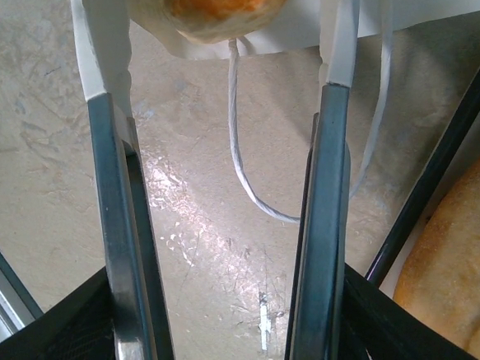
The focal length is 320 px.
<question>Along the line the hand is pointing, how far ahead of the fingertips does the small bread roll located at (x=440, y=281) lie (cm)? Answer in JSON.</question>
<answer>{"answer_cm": 2.8}</answer>
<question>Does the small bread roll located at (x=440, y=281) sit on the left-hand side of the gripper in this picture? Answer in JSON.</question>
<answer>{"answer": false}</answer>
